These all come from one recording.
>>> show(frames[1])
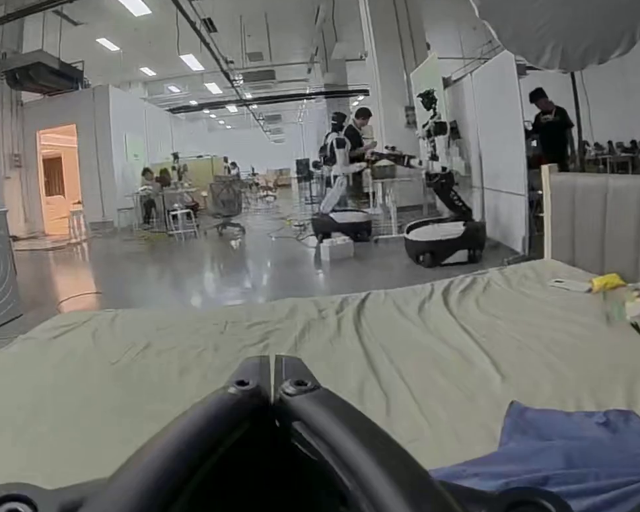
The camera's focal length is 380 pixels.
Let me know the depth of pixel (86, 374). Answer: 0.79 meters
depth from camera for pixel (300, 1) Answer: 7.02 meters
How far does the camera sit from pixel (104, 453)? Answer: 0.53 meters
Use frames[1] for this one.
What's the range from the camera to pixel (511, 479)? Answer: 0.45 meters
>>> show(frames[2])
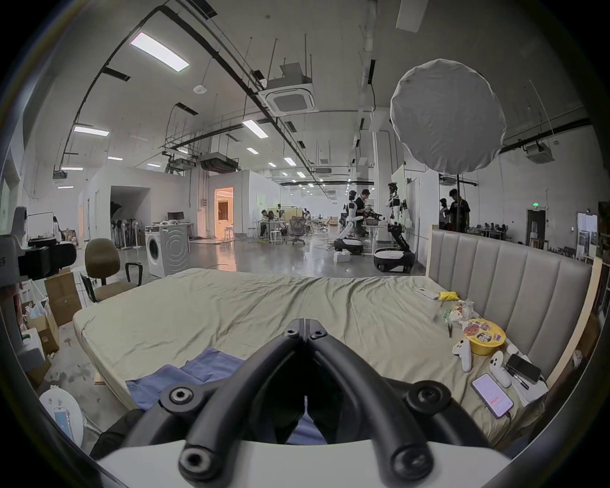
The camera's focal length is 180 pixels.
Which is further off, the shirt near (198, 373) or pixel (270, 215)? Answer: pixel (270, 215)
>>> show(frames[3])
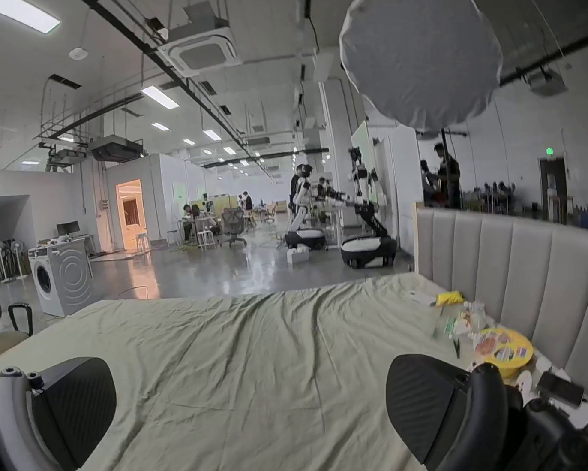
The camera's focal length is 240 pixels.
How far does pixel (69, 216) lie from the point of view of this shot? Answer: 5.35 meters
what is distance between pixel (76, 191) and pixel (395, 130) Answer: 8.85 meters
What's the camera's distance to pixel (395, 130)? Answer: 3.05 meters
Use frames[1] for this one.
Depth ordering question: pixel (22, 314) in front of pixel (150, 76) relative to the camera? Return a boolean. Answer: true
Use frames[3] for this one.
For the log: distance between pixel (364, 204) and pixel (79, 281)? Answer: 3.56 meters
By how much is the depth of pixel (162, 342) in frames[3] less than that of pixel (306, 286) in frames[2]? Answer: 0.32 meters
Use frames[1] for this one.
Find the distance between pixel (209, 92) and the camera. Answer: 7.36 meters
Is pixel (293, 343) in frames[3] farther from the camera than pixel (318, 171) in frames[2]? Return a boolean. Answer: false
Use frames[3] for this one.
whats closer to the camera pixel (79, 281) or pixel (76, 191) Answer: pixel (79, 281)
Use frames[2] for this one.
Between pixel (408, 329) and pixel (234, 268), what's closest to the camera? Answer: pixel (408, 329)
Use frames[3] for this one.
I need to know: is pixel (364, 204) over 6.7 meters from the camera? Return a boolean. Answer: false
